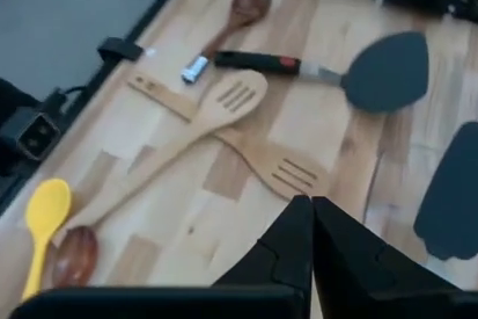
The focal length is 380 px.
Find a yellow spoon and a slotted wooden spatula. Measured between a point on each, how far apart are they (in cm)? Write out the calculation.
Yellow spoon: at (48, 209), depth ≈ 39.6 cm
Slotted wooden spatula: at (235, 96), depth ≈ 47.5 cm
Difference in the image plane ≈ 22.9 cm
Depth difference = 47.5 - 39.6 = 7.9 cm
Total distance = √(difference in the image plane² + depth difference²) = √(22.9² + 7.9²) = 24.2 cm
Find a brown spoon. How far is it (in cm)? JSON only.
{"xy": [248, 9], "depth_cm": 55.7}
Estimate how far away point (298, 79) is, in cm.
51.3
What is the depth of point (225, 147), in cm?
45.6
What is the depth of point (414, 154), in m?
0.461
